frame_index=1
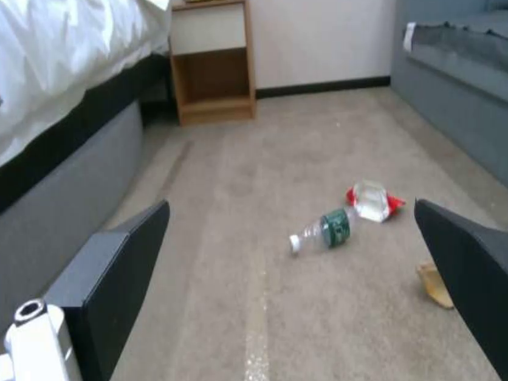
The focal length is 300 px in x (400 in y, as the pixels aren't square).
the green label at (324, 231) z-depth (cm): 72.0
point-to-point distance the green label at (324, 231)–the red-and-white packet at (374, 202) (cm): 18.5
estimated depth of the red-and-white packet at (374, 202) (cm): 80.2
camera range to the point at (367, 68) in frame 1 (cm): 179.5
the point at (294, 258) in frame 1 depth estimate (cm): 72.0
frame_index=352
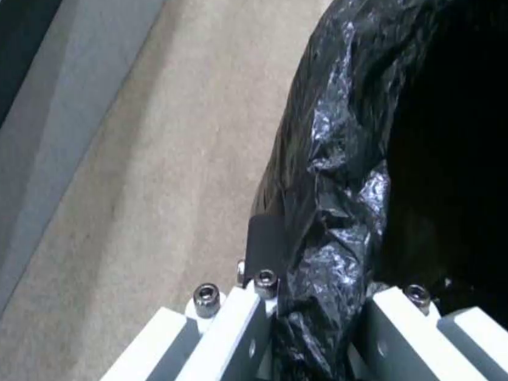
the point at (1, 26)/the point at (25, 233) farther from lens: point at (25, 233)
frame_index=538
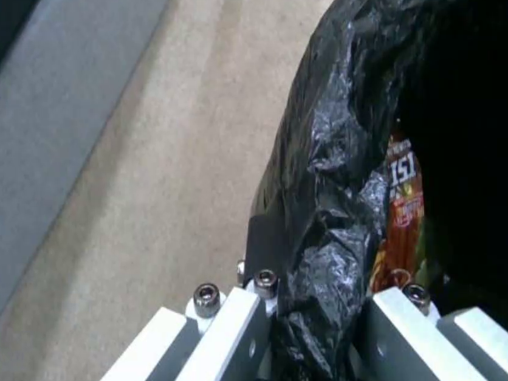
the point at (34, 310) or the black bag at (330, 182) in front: black bag at (330, 182)
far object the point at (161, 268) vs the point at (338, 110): point at (161, 268)
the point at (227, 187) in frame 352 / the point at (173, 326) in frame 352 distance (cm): 42.6
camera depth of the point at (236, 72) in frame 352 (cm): 59.9
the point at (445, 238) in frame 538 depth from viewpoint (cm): 21.2
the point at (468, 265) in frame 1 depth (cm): 9.4
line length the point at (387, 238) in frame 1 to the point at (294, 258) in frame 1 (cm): 24.1
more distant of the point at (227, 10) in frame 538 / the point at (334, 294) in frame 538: point at (227, 10) in frame 538
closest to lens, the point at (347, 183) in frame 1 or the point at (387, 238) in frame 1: point at (387, 238) in frame 1
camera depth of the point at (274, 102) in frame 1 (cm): 177.5
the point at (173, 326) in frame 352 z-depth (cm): 8.3
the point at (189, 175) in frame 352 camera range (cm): 52.9
